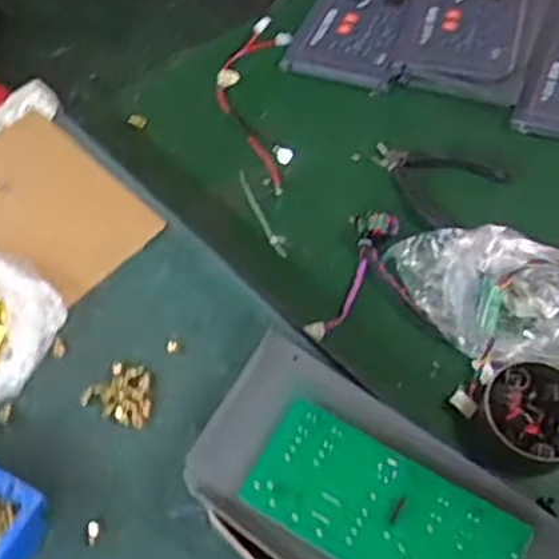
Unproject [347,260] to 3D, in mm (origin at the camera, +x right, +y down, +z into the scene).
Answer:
(74, -21, 808)

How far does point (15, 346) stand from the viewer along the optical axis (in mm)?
656

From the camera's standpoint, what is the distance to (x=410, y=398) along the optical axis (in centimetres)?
71.7

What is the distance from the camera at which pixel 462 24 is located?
95.7cm

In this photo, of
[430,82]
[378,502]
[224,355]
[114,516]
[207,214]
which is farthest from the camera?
[430,82]

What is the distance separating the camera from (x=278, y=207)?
835mm

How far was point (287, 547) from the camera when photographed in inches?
21.55

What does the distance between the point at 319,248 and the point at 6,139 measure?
0.365m

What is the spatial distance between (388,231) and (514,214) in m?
0.166

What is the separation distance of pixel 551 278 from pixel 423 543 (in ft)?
1.179

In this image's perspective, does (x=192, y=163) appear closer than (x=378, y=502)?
No

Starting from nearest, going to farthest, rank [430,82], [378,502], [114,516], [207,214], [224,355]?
[378,502]
[114,516]
[224,355]
[207,214]
[430,82]

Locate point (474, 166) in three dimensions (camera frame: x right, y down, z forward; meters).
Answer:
(0.230, -0.134, 0.876)

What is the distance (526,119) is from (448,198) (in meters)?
0.143

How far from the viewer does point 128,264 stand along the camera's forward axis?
722 mm

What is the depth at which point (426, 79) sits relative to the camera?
93.0 cm

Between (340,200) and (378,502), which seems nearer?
(378,502)

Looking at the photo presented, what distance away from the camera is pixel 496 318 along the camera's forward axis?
755mm

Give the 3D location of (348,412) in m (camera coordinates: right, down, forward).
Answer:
(0.055, 0.106, 0.595)

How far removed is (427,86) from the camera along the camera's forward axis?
0.932m

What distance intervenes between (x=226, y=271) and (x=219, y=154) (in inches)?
9.89

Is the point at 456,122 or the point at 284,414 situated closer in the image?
the point at 284,414

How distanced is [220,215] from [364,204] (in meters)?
0.166
